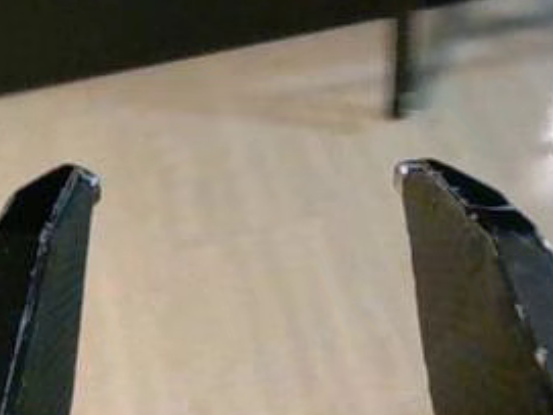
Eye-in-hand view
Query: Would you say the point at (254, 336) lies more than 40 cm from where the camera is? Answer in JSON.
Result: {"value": true}
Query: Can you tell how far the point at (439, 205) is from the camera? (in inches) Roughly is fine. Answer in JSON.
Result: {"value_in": 4}
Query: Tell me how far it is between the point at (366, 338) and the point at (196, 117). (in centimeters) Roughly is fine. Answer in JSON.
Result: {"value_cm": 32}
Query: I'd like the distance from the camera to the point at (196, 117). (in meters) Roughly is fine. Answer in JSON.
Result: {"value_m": 0.99}
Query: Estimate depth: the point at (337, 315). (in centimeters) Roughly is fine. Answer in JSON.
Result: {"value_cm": 86}
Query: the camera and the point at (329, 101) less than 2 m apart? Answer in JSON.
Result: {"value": true}
